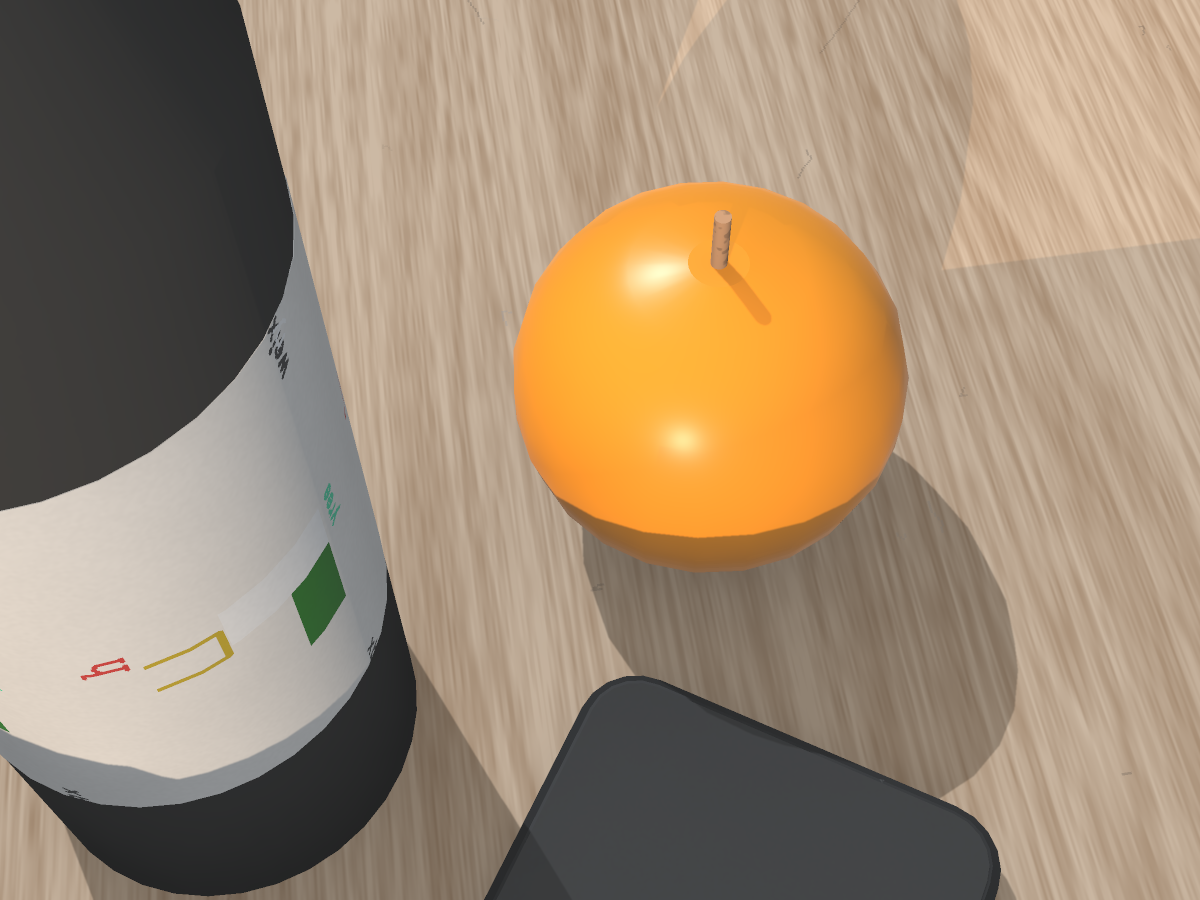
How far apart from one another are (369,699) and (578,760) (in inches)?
1.48

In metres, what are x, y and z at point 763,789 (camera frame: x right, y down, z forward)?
(0.025, 0.052, 0.235)

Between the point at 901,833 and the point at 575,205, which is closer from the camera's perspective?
the point at 901,833

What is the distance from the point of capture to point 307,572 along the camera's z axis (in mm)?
179

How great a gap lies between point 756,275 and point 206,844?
0.368 feet

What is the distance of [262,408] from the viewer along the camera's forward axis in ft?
0.502

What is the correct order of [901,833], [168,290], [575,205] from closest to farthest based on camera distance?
[168,290] < [901,833] < [575,205]

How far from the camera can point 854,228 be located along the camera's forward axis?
12.00 inches

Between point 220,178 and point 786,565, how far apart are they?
154 mm

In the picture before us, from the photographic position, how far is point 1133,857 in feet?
0.777

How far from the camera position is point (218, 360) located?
0.465 feet

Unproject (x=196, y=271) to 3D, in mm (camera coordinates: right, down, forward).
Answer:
(-35, -15, 132)

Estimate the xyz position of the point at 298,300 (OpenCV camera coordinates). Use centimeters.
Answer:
(-3.1, -1.5, 15.7)

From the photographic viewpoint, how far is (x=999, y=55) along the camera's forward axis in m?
0.330

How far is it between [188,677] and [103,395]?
0.052 metres

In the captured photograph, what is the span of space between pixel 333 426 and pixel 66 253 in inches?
2.31

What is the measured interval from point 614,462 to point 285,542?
0.221ft

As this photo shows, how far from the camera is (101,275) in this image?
123 mm

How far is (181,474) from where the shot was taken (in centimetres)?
14.7

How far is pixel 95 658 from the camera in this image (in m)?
0.164

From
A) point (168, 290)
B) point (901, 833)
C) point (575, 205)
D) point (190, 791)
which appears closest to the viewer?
point (168, 290)

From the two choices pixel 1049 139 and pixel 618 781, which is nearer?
pixel 618 781
